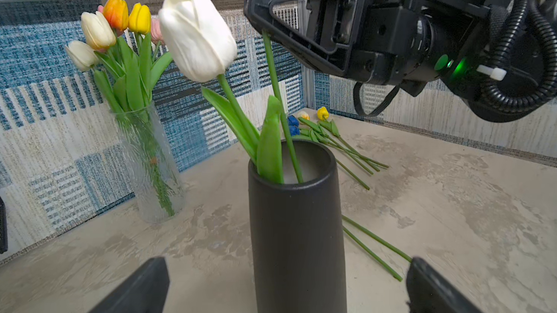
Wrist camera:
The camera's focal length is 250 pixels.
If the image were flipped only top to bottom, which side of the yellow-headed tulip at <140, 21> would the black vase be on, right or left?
right
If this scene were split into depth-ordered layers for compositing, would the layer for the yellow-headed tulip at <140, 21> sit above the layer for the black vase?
no
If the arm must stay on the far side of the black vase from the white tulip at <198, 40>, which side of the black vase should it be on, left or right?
right
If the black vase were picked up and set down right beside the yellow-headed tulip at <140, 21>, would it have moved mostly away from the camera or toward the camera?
away from the camera
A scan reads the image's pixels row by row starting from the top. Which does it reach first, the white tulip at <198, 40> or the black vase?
the white tulip
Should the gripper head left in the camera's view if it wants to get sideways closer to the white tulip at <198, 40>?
yes
